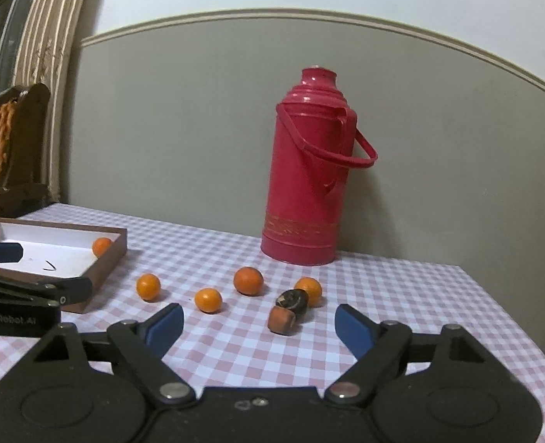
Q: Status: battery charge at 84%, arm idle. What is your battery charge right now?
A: My battery charge is at 84%.
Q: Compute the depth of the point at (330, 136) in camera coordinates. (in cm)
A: 47.5
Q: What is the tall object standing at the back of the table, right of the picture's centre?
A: A red thermos flask
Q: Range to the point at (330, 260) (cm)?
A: 55.1
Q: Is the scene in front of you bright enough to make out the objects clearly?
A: Yes, the scene is evenly lit and the objects are clear.
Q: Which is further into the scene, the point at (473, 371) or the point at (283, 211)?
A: point at (283, 211)
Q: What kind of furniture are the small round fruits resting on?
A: Table
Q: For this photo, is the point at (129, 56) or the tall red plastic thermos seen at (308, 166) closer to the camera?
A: tall red plastic thermos seen at (308, 166)
